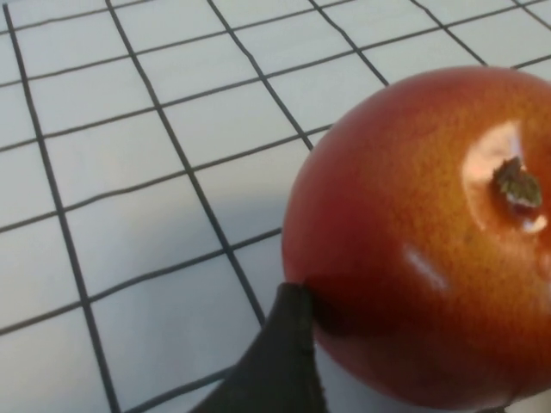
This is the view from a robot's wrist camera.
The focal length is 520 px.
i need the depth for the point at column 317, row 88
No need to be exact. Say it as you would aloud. Two hundred thirty-two millimetres
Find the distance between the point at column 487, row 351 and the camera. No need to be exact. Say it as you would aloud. Ninety-one millimetres
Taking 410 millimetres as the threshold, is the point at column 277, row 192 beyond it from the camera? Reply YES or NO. NO
